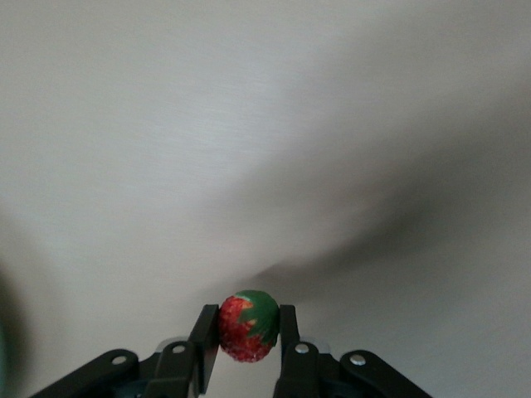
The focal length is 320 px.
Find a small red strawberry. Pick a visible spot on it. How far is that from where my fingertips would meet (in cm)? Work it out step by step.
Where the fingertips would meet: at (247, 324), depth ≈ 16.4 cm
Small red strawberry: at (247, 321), depth ≈ 14.4 cm
Ahead = object depth - fingertip depth = 14.4 - 16.4 = -2.0 cm
Right of the fingertips ≈ 0.1 cm
Down from the fingertips ≈ -0.9 cm
Total distance = √(ahead² + right² + down²) = √((-2.0)² + 0.1² + (-0.9)²) = 2.2 cm
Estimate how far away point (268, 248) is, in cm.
20.3
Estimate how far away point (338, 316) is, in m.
0.207
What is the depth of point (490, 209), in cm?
19.0
